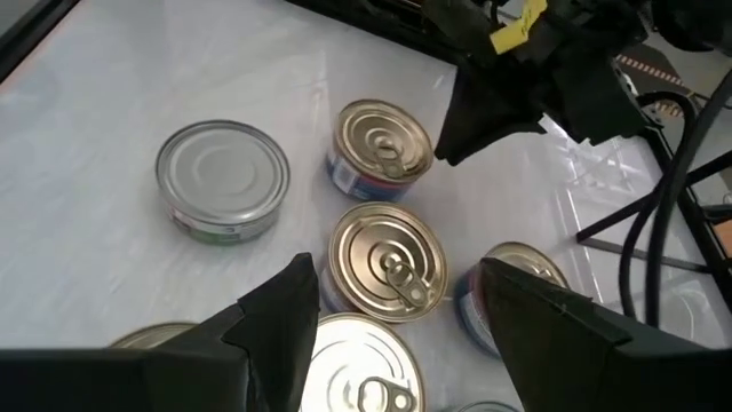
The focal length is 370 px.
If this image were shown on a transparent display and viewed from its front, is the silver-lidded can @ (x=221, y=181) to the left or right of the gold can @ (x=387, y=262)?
left

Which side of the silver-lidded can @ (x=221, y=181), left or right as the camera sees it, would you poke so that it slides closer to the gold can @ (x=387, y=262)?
left

